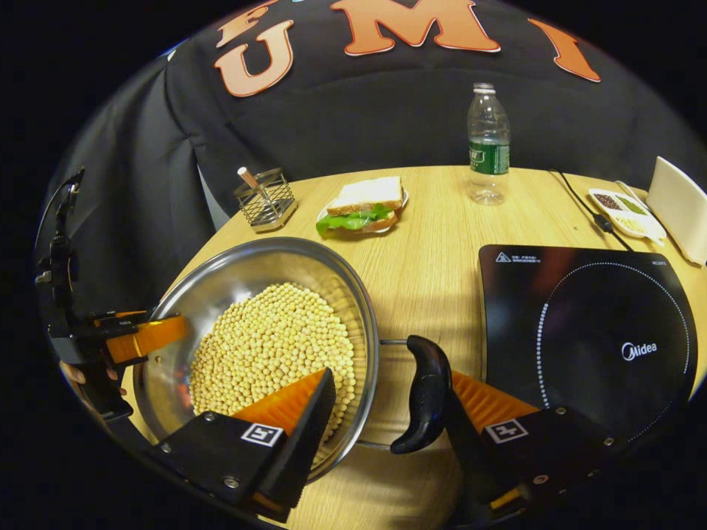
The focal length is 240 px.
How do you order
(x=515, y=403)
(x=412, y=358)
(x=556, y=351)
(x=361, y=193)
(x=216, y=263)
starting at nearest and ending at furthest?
1. (x=515, y=403)
2. (x=556, y=351)
3. (x=412, y=358)
4. (x=216, y=263)
5. (x=361, y=193)

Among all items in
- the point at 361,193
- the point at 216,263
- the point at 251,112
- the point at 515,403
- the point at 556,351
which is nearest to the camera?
the point at 515,403

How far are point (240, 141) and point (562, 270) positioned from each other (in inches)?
32.69

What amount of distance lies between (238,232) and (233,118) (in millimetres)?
446

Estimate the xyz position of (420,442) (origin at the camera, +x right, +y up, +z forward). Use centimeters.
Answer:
(2.8, -9.6, 7.7)

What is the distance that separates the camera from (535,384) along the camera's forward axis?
0.09m

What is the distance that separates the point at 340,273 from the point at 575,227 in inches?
13.29

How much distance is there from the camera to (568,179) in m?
0.31

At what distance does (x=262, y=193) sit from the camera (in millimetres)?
372

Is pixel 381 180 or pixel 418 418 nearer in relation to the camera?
pixel 418 418

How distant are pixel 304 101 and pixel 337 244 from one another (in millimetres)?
479

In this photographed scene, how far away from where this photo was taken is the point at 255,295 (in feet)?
0.81

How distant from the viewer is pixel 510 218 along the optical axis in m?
0.28

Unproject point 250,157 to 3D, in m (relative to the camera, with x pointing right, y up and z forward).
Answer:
(-0.339, 0.387, 0.624)

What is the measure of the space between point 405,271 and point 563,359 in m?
0.19

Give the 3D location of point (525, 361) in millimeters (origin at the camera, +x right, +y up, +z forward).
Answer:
(102, -67, 102)

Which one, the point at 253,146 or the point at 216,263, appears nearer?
the point at 216,263

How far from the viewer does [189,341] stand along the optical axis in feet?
0.68

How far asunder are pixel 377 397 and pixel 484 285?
13.2cm

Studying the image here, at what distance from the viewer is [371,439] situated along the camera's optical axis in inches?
5.15

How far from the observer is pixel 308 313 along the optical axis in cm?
20.7

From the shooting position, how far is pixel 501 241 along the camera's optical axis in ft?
0.82

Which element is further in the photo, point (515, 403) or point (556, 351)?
point (556, 351)
